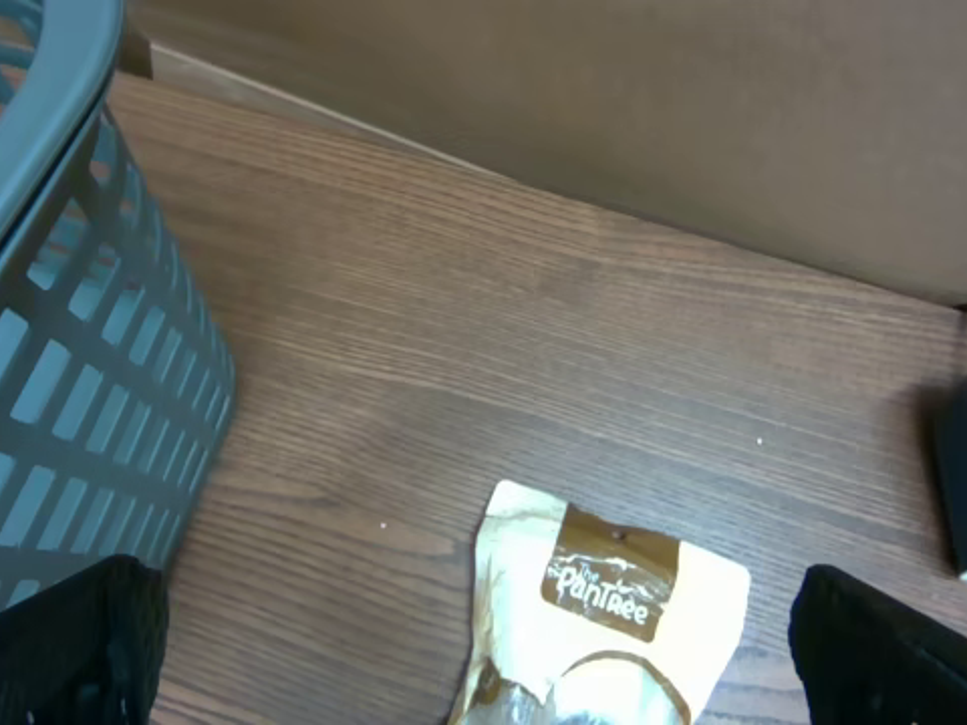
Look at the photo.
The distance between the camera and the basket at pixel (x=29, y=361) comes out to 19 centimeters.
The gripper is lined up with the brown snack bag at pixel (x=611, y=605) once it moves 8 centimeters right and 20 centimeters down.
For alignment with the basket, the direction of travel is left.
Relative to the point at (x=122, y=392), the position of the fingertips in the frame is lower.
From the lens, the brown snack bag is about 36 centimeters away.
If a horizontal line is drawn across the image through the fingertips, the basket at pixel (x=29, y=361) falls above it.
